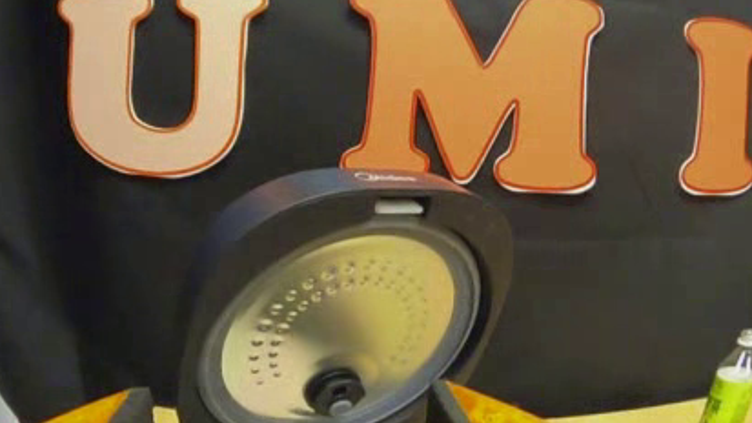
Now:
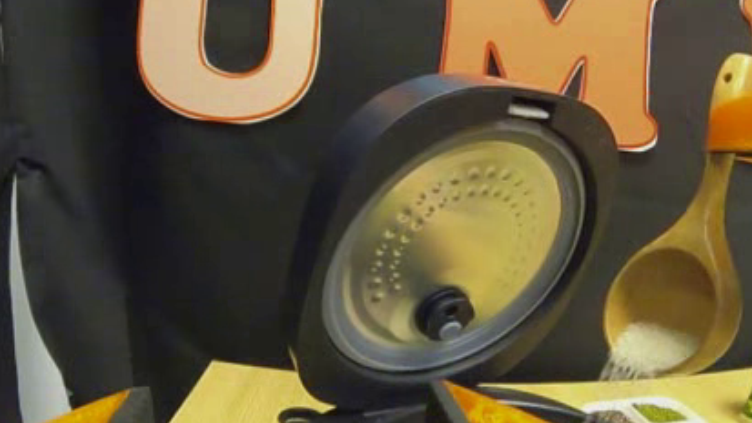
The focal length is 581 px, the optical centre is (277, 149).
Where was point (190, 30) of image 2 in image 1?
[117, 84]
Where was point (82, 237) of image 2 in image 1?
[27, 285]
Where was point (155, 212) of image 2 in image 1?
[94, 260]
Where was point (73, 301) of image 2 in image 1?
[22, 346]
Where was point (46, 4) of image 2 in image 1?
out of view
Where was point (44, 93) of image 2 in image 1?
out of view
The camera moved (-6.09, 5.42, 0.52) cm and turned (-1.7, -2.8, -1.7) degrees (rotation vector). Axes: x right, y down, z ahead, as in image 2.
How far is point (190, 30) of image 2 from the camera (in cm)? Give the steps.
Same point in image 1: (117, 84)
Lens distortion: too large to triangulate
Depth ≈ 82.1 cm
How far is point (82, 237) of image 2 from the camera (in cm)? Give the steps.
Same point in image 1: (27, 285)
Lens distortion: too large to triangulate
Depth ≈ 92.2 cm
